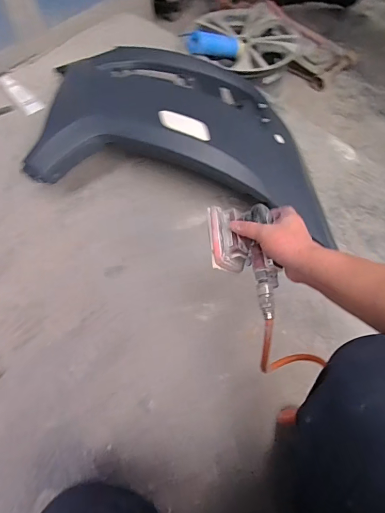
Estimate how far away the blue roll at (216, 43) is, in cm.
127.4
